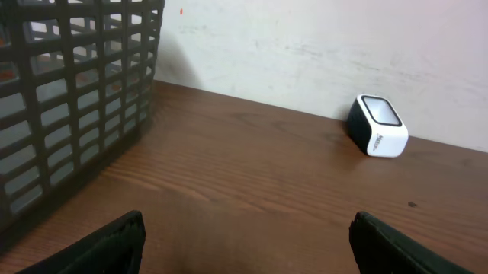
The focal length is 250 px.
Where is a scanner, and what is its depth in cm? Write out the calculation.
Pixel: (377, 126)
Opposite edges: (354, 101), (399, 155)
Size in the image = sqrt((399 - 354)^2 + (155 - 101)^2) = 70 px
Physical size ≈ 14.2 cm
Distance from the camera = focal length * physical size / size in the image = 250 * 14.2 / 70 = 50.7 cm
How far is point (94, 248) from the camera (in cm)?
6.7
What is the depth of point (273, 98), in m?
0.614
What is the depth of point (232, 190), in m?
0.344
